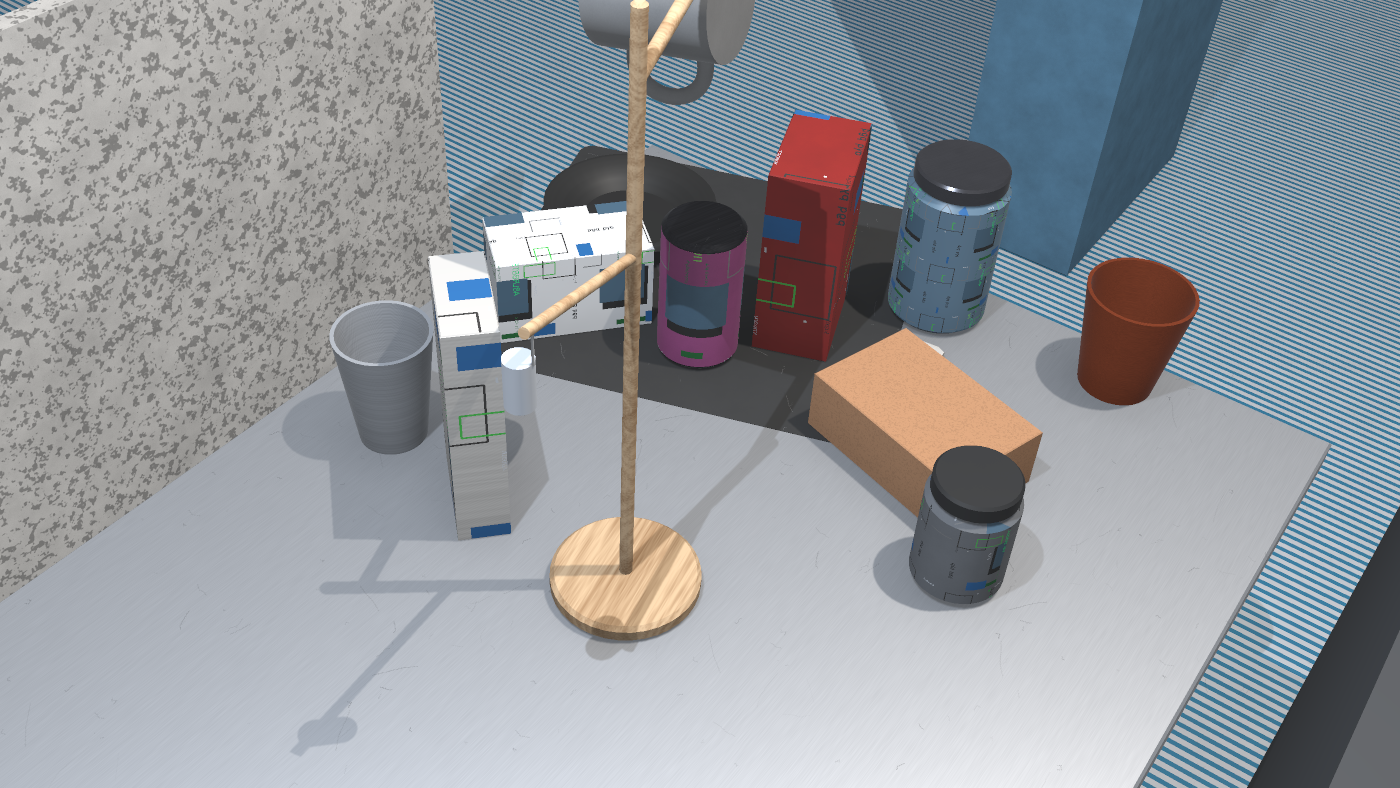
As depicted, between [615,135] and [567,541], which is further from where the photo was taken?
[615,135]

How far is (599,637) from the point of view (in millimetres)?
968

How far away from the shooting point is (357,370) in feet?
3.33

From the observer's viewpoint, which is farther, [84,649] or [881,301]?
[881,301]

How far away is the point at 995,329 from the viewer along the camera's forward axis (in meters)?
1.23

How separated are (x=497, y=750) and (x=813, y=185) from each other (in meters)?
0.46

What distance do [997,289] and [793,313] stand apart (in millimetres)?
1327

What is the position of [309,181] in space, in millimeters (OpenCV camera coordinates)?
(-392, -213, 1466)

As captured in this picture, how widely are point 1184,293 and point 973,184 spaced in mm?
187

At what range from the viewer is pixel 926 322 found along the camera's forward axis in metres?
1.21

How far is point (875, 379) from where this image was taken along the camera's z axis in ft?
3.59

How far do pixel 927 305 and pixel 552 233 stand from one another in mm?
310

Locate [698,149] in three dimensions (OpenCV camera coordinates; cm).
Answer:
(-0.3, -44.9, 268.2)

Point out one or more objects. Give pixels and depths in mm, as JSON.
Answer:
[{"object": "can", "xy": [700, 283], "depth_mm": 1109}]

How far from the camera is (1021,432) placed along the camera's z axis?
1.06 m

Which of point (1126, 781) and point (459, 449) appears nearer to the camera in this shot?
point (1126, 781)

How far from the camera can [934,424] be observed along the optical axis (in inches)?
41.72

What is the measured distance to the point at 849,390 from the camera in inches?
42.62
